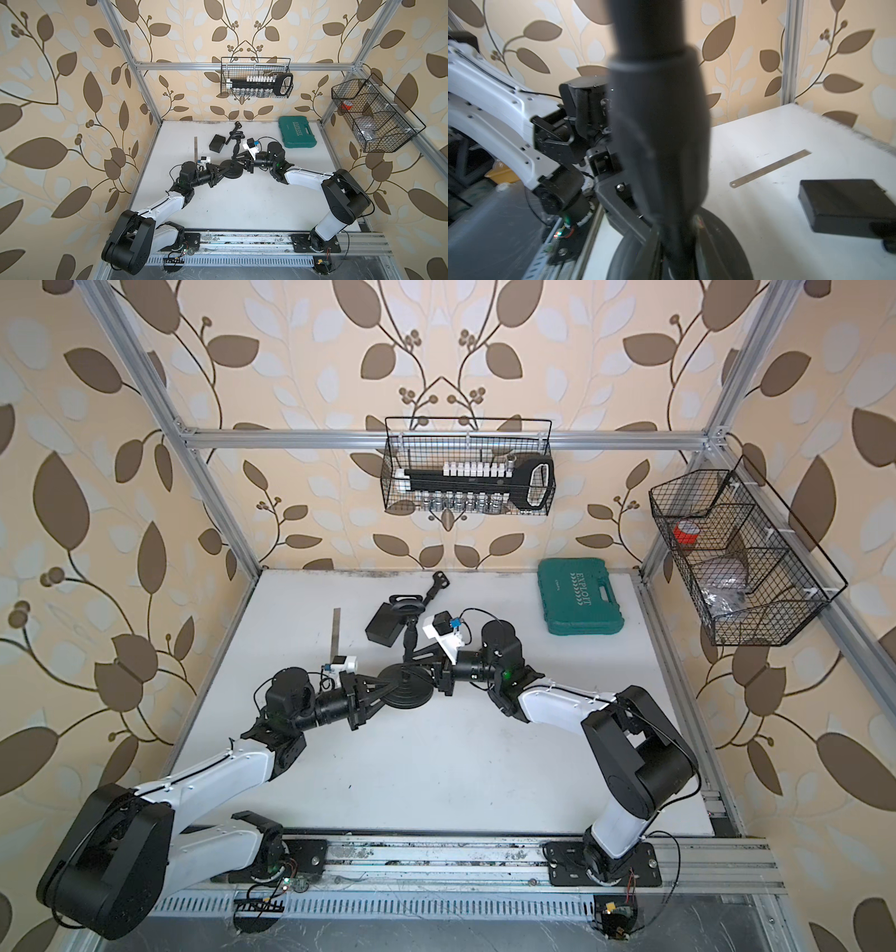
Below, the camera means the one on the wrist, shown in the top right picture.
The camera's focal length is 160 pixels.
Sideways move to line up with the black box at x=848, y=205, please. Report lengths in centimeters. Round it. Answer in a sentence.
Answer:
The left-right offset of the black box at x=848, y=205 with respect to the end effector is 26 cm to the right.
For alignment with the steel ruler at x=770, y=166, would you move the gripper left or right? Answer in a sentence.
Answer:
From the hand's current position, the steel ruler at x=770, y=166 is to the right.
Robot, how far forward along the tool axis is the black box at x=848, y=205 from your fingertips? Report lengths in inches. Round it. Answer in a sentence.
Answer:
The approach-axis offset between the TCP and the black box at x=848, y=205 is 4 in.
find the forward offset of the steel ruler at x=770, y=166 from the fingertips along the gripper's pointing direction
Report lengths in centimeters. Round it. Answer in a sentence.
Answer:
The axial distance from the jaws to the steel ruler at x=770, y=166 is 26 cm.
